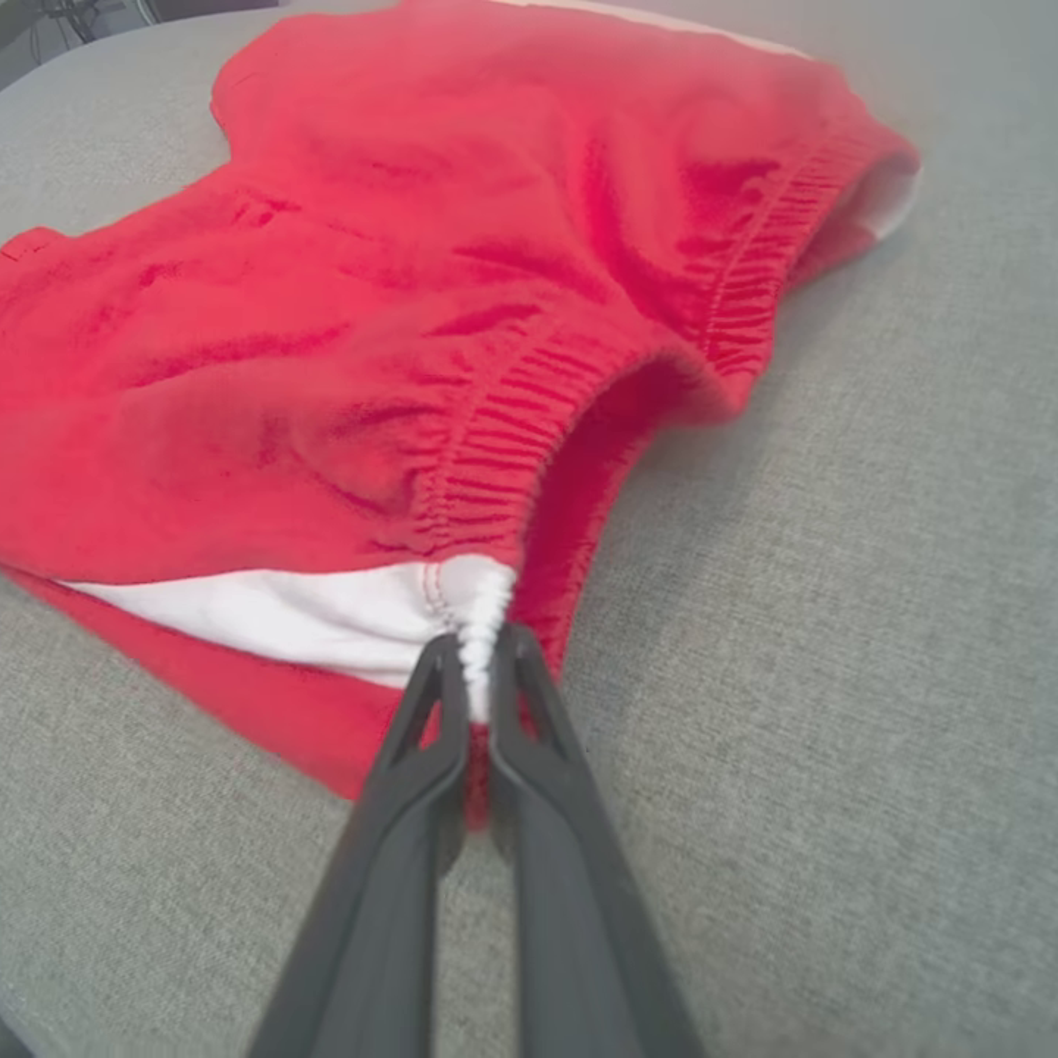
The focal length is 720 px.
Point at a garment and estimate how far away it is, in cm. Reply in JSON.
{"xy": [478, 259], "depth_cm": 18.7}
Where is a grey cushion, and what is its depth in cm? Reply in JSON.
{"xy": [988, 663], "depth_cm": 12.9}
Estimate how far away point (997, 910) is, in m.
0.111
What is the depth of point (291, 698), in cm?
14.5
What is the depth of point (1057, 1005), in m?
0.103
